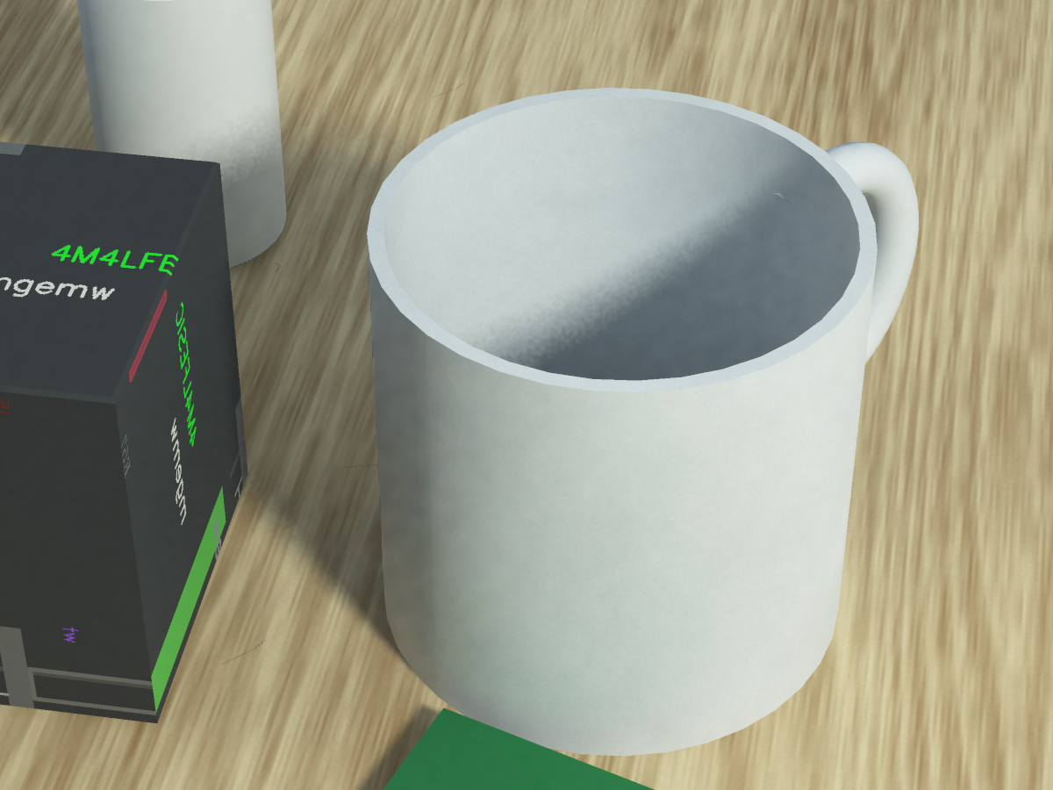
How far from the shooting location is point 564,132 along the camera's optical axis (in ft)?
1.64

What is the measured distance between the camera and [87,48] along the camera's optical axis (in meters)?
0.57

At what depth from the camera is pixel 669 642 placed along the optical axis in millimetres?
468

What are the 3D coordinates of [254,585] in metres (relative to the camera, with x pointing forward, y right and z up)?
(0.521, -0.054, -0.038)

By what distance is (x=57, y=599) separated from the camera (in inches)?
18.65

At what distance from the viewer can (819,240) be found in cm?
48.8

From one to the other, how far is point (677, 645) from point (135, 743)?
10.4cm

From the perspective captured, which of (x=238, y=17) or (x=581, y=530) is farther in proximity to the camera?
(x=238, y=17)

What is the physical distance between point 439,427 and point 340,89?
22.3 cm

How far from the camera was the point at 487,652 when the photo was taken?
1.570 ft

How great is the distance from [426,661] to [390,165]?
0.567ft

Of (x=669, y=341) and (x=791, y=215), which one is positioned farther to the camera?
(x=669, y=341)

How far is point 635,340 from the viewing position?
0.53 metres

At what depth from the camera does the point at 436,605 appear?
0.48 m

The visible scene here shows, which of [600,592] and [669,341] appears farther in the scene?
[669,341]

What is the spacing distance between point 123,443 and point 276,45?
24.5cm

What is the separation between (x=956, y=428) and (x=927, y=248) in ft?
0.21

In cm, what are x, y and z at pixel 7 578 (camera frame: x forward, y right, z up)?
(47.2, -9.4, -3.3)

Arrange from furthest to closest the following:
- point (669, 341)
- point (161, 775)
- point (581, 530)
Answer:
point (669, 341)
point (161, 775)
point (581, 530)

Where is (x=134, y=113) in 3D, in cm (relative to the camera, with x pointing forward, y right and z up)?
(57.0, -8.5, 6.1)

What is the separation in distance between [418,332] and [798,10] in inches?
10.77

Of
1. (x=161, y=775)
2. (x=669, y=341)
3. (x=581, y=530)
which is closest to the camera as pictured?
(x=581, y=530)

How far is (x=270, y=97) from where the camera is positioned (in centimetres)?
58.4
